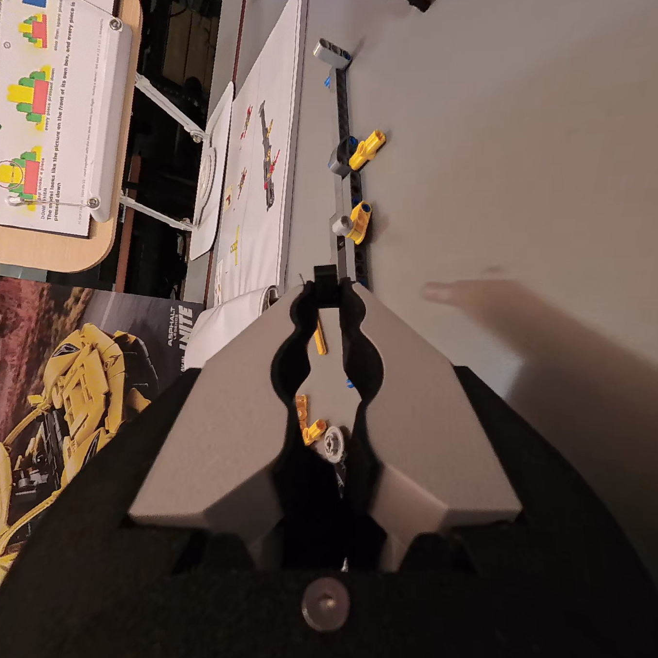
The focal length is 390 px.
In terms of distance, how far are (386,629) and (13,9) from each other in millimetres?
631

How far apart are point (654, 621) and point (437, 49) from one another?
0.20m

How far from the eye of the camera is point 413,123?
0.18 m

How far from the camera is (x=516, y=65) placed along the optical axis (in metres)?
0.14

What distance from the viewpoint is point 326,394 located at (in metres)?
0.22

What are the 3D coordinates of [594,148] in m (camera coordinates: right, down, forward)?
(0.076, -0.051, 0.110)

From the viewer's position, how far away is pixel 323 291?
5.32 inches

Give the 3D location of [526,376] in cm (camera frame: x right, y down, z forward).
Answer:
(6.2, 1.5, 11.9)

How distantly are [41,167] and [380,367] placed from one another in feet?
1.63

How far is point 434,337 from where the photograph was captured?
6.11 inches

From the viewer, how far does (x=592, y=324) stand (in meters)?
0.10

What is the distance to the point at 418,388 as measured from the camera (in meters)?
0.09

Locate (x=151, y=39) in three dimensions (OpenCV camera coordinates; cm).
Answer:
(-73.8, -120.7, 165.5)

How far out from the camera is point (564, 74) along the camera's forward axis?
12.0 centimetres

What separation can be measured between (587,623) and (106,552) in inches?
2.69

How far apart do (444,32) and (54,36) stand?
467 mm

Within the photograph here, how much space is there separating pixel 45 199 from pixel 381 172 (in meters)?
0.41

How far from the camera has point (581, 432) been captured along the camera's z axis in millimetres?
104
